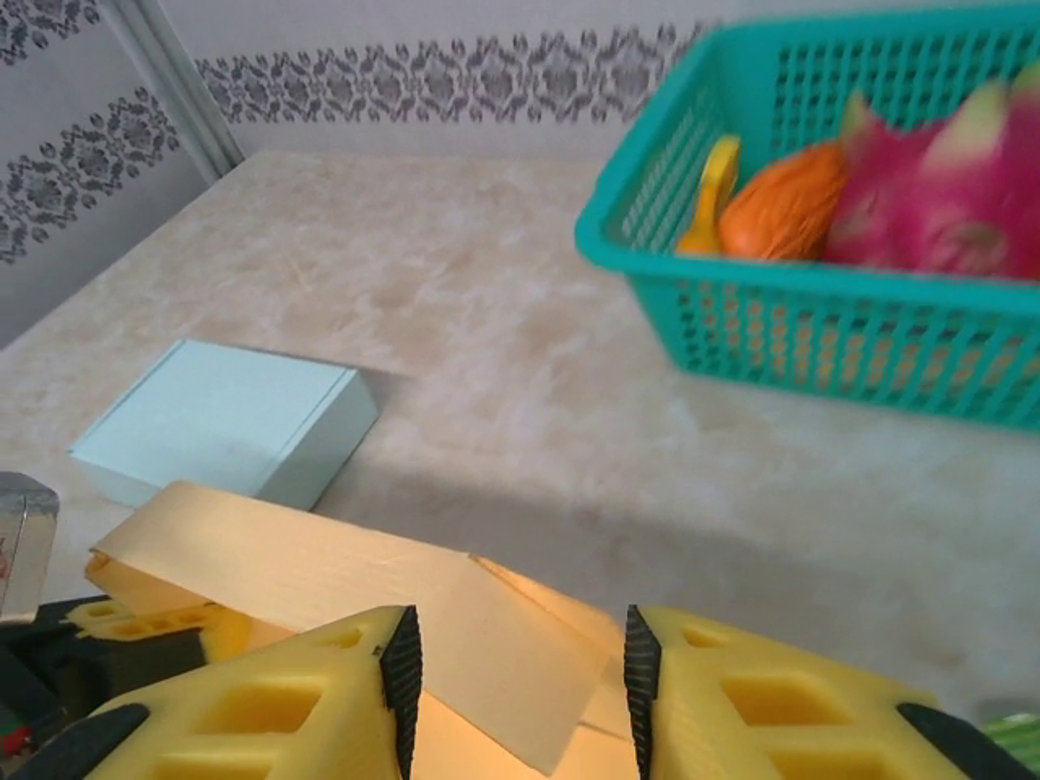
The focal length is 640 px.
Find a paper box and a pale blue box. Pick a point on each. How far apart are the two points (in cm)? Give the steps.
Paper box: at (522, 658), depth: about 15.5 cm
Pale blue box: at (254, 423), depth: about 35.4 cm
Gap in the image plane: about 15.6 cm
Depth gap = 35.4 - 15.5 = 19.9 cm
Total distance = sqrt(gap in the image plane^2 + depth gap^2) = sqrt(15.6^2 + 19.9^2) = 25.3 cm
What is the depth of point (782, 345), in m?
0.30
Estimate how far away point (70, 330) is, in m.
0.56
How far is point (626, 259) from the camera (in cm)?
27.6
